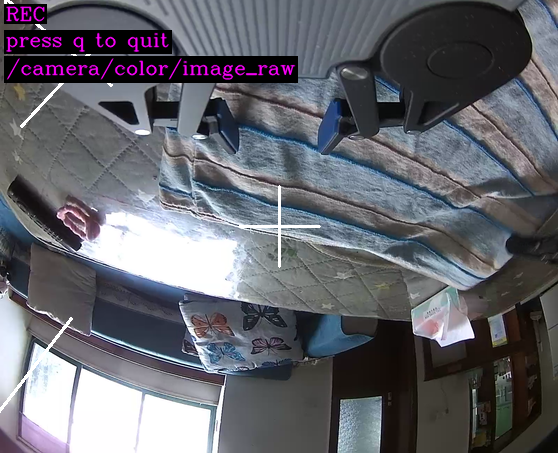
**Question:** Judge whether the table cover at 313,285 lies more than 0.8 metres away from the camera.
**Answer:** no

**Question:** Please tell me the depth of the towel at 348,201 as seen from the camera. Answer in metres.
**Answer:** Somewhere near 0.222 metres.

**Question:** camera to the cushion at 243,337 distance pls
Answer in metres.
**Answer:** It's roughly 1.242 metres from the lens.

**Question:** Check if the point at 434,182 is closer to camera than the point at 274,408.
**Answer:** yes

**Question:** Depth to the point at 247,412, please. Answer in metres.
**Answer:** Depth: 1.363 metres.

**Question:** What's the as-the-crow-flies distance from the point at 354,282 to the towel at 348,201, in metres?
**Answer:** I get 0.167 metres.

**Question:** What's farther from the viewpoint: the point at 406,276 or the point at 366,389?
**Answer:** The more distant is the point at 366,389.

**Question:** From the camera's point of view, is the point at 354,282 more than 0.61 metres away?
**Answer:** no

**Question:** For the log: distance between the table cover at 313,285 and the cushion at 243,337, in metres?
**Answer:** 1.075 metres

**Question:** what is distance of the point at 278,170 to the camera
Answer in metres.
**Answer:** Approximately 0.200 metres.

